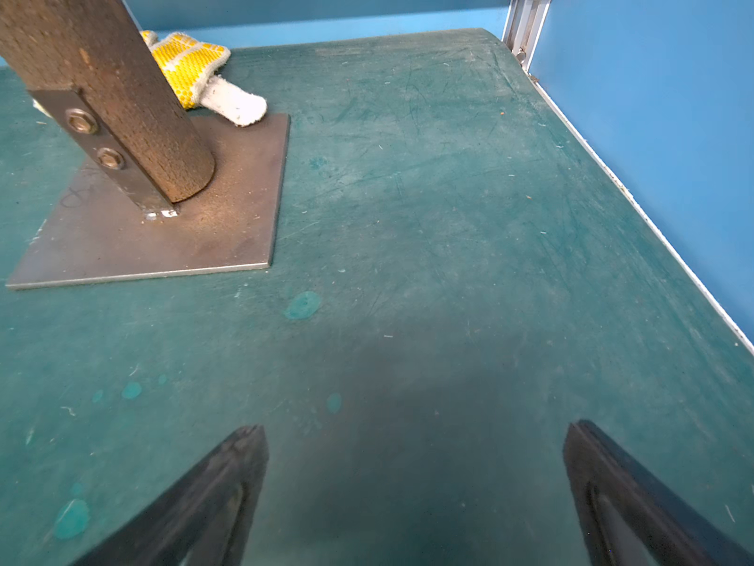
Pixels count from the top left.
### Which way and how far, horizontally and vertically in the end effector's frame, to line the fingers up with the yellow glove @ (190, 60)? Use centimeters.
left 19.8 centimeters, up 11.9 centimeters

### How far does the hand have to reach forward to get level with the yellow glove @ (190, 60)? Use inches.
approximately 10.7 inches

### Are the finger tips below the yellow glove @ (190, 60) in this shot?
yes

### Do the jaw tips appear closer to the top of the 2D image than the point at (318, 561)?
yes

